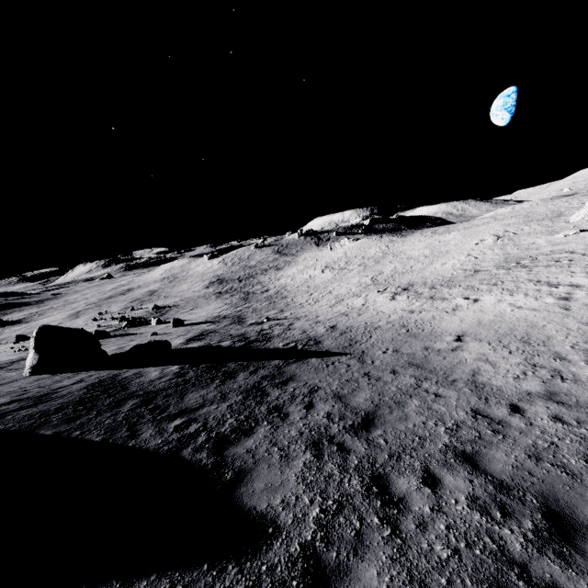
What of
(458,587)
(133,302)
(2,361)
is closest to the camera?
(458,587)

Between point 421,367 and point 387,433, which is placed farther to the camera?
point 421,367

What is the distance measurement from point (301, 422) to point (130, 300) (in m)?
81.0

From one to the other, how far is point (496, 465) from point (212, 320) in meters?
32.7

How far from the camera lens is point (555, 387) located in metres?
8.95

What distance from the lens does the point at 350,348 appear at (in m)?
15.2

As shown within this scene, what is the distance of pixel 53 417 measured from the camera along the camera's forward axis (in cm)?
945

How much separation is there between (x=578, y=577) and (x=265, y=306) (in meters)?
38.6

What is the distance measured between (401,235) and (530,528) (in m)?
67.3

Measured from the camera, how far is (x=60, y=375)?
1477cm

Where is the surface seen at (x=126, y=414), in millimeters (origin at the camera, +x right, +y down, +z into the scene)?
(-5418, 3904, 9500)

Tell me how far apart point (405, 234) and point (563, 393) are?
206 ft

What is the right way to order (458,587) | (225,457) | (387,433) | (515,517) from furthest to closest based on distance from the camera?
(387,433), (225,457), (515,517), (458,587)

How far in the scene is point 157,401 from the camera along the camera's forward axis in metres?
10.4

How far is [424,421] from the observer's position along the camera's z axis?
8.06m

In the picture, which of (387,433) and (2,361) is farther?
(2,361)

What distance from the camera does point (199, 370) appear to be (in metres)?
13.6

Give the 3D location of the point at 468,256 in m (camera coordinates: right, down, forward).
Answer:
(21.54, -4.60, 36.38)

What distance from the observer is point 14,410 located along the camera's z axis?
33.4 ft

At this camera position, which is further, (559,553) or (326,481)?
(326,481)

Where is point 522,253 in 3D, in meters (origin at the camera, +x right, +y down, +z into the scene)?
(23.39, -4.19, 30.12)

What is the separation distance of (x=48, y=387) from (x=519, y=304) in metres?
24.5

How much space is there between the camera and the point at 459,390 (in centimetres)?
955
